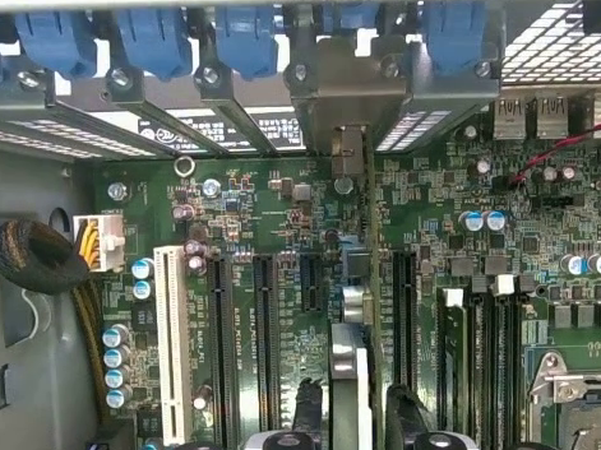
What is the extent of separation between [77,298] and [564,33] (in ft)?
0.666

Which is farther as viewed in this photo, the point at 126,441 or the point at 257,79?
the point at 126,441

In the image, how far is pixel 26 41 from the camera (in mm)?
104

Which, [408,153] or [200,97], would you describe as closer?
[200,97]

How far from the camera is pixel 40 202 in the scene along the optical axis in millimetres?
197

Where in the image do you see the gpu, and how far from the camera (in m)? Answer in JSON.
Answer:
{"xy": [350, 446], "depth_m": 0.144}

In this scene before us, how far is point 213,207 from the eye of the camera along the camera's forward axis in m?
0.225

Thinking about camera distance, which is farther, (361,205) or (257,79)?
(361,205)

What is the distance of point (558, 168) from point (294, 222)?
119 millimetres

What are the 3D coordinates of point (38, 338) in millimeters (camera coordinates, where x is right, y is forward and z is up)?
(-99, 193, -43)

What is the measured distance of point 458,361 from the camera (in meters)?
0.199

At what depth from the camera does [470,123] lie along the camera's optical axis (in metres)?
0.212

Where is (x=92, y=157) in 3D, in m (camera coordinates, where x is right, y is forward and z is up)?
(-0.085, 0.212, 0.028)

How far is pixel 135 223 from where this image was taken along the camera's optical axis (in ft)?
0.742

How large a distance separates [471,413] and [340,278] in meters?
0.086

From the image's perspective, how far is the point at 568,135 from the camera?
0.201m

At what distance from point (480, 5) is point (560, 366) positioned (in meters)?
0.181

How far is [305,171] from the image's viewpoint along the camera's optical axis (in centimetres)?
22.3
